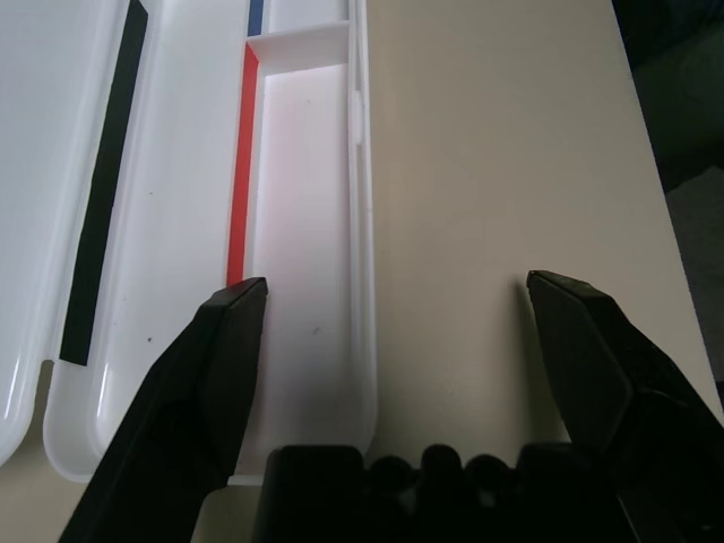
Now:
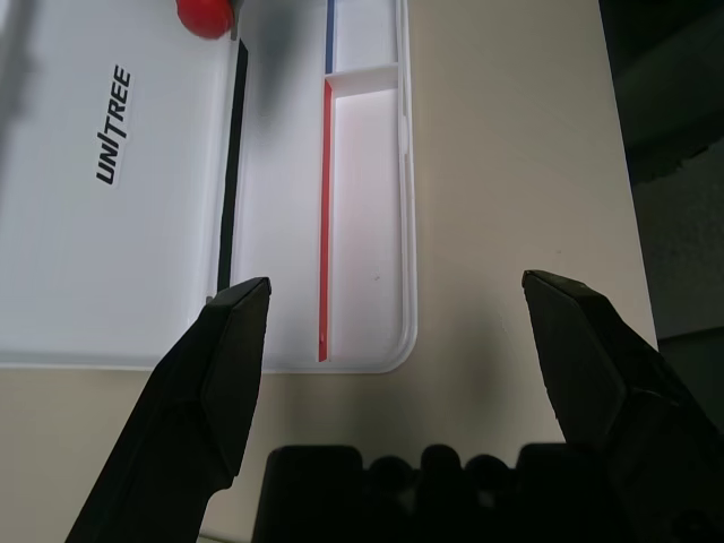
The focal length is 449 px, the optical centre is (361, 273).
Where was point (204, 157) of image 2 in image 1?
[64, 141]
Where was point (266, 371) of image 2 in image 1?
hidden
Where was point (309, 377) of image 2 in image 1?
hidden
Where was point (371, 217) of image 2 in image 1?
[308, 234]
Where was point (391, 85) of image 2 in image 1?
[340, 58]
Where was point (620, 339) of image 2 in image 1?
on the gripper
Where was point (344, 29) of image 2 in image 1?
out of view
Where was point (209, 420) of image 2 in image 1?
on the gripper
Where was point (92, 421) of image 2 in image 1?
out of view
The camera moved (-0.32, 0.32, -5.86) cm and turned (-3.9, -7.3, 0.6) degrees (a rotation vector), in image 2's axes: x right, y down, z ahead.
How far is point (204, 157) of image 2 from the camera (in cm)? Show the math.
In image 1: (64, 141)
Lens distortion: small
Without the rotation = (64, 141) rotated by (3.9, 7.3, -0.6) degrees = (134, 121)
Disparity in x = 134 - 204 = -70 px
Pixels from centre = 134 - 361 = -227 px
Depth = (focal length × move right - pixels from centre × move ahead) / disparity = (449 × (-0.32) - (-227) × (-5.86)) / (-70) = (-143.68 - 1330.22) / (-70) = -1473.9 / (-70) = 21.1 cm
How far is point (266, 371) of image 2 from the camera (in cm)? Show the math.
In image 1: hidden, so can't triangulate
Depth by eye ≈ 18.2 cm
